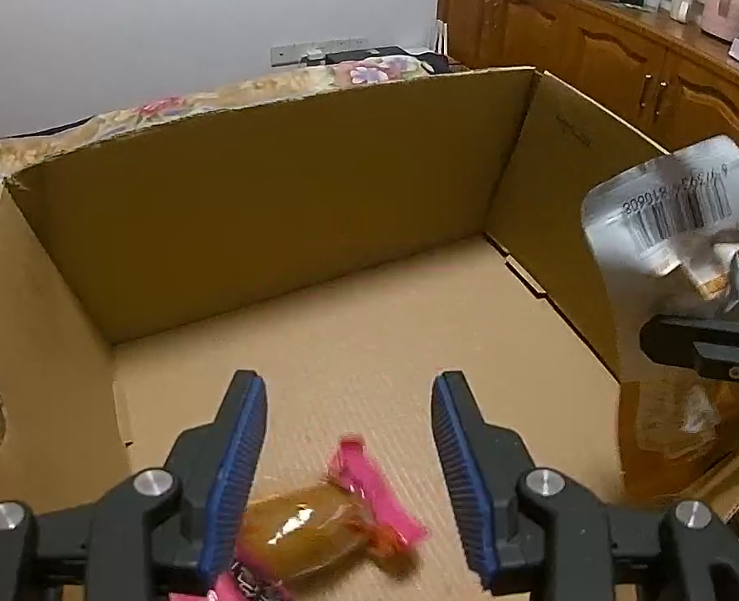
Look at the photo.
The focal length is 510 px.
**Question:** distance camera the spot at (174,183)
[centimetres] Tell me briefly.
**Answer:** Looks like 22.6 cm.

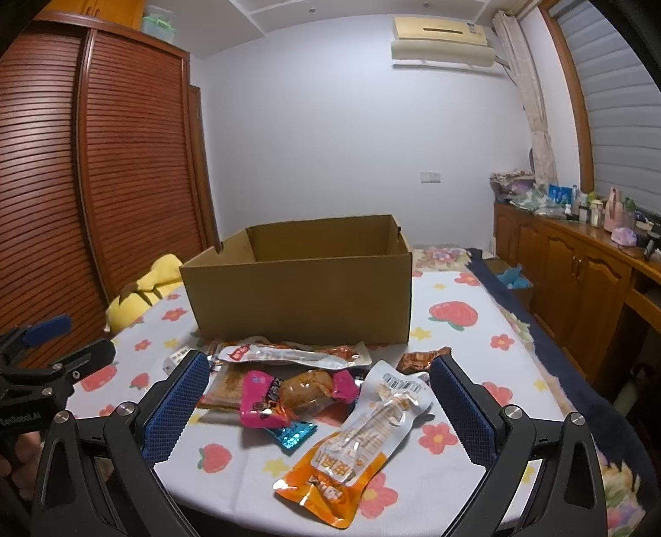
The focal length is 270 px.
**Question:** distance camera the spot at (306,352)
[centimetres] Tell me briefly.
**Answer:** Looks like 28.4 cm.

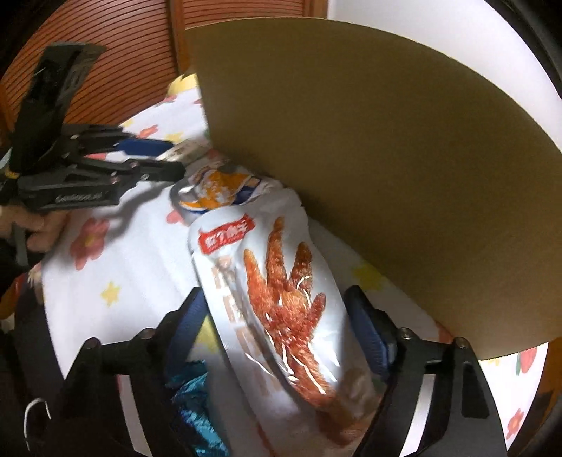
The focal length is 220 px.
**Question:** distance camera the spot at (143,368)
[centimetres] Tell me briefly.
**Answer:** Looks like 5.1 cm.

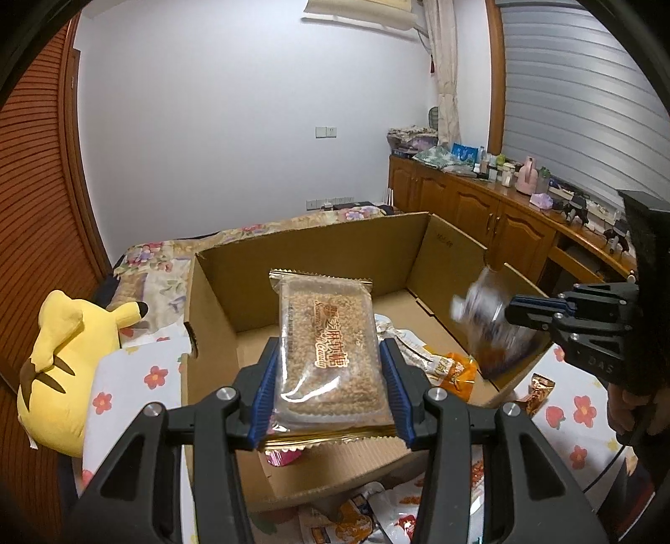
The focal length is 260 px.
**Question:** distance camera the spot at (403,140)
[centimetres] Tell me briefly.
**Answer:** Looks like 176.9 cm.

